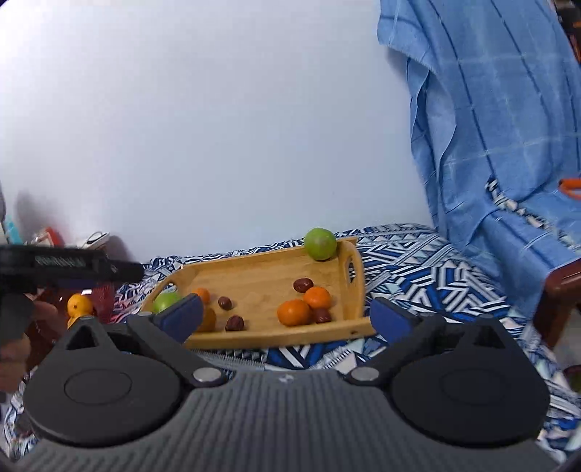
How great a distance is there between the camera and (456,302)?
12.11 inches

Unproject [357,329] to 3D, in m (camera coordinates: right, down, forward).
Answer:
(0.079, 0.110, 0.283)

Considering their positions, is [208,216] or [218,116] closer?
[218,116]

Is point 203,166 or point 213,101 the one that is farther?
point 203,166

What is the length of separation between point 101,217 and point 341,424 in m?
0.954

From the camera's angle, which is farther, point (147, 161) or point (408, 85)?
point (147, 161)

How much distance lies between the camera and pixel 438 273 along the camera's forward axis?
1.258ft

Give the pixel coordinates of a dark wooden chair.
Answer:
(556, 287)

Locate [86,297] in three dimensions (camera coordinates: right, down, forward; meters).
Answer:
(-0.453, 0.149, 0.475)

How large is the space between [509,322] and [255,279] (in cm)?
41.4

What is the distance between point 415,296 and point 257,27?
2.210ft

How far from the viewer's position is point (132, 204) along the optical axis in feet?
2.378

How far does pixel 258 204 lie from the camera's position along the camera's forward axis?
69.6 cm

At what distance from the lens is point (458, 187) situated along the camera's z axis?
0.499 meters

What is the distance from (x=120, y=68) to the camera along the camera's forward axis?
57.2 cm

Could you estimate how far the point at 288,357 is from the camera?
293 millimetres

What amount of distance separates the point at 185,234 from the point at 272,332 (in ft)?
1.753

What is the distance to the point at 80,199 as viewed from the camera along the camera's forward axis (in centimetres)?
73.1
